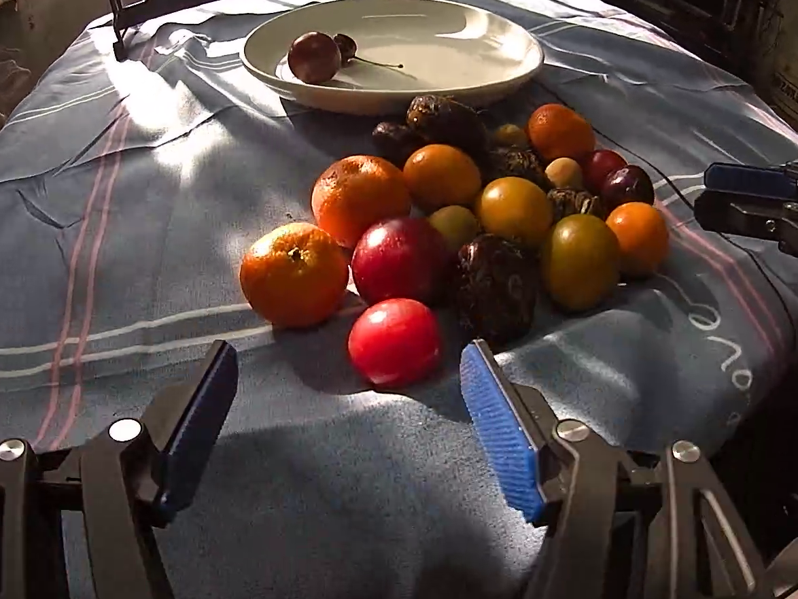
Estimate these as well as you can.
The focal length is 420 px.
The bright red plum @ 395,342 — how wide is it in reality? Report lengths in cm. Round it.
3cm.
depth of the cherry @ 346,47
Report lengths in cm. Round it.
33cm.
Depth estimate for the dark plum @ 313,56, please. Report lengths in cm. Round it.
30cm.
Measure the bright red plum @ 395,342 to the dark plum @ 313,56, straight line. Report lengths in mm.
247mm.
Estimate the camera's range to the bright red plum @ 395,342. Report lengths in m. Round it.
0.13m.
